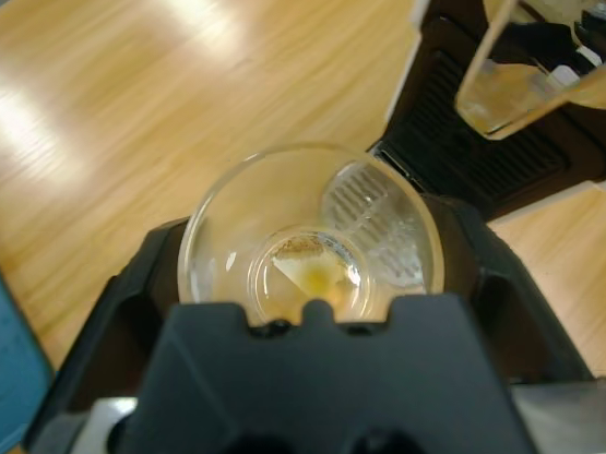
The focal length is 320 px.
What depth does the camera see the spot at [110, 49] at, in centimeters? 26.2 centimeters
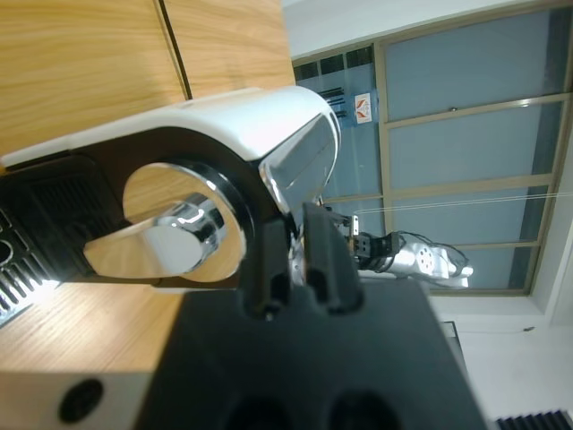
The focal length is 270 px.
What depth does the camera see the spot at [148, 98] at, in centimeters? 31.5 centimeters
